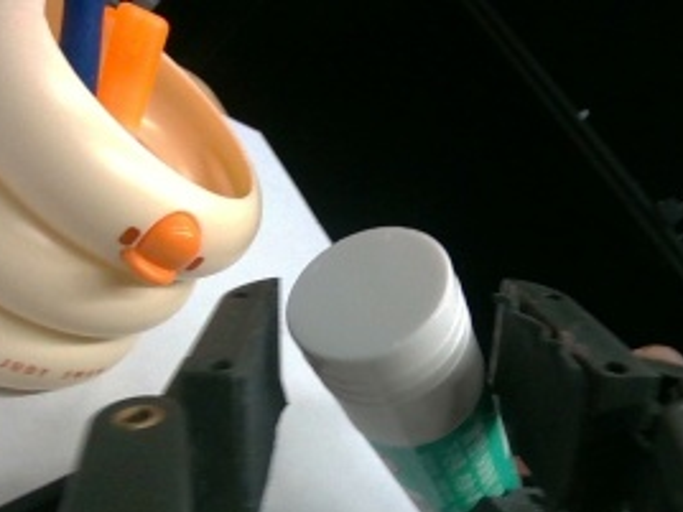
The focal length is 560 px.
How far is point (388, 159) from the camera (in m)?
1.19
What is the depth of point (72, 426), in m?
0.20
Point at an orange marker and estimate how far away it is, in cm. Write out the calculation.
Pixel: (138, 31)
Endpoints: (103, 63), (156, 70)
Size in the image = sqrt((156 - 103)**2 + (70 - 63)**2) = 53 px
Actual size ~ 1.6 cm
Depth = focal length * actual size / size in the image = 560 * 1.6 / 53 = 16.9 cm
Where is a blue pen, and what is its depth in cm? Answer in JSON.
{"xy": [77, 47], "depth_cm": 16.1}
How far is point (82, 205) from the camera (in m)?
0.14
